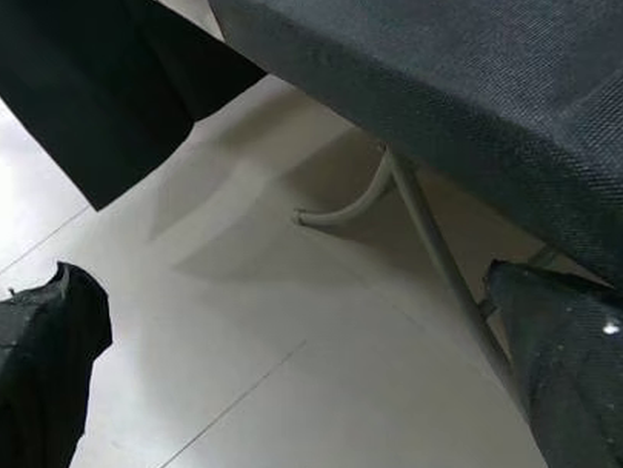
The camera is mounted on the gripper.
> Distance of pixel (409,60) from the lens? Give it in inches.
4.0 in from the camera.
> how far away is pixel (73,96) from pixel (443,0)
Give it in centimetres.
Around 79.6 cm.
